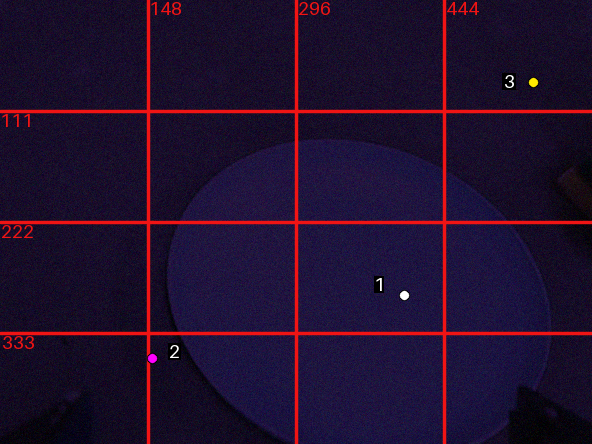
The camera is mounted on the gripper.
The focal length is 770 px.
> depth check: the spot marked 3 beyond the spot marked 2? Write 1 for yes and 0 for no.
1
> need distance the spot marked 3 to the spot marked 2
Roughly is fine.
Around 36cm.
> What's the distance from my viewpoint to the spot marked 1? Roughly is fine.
Close to 42cm.
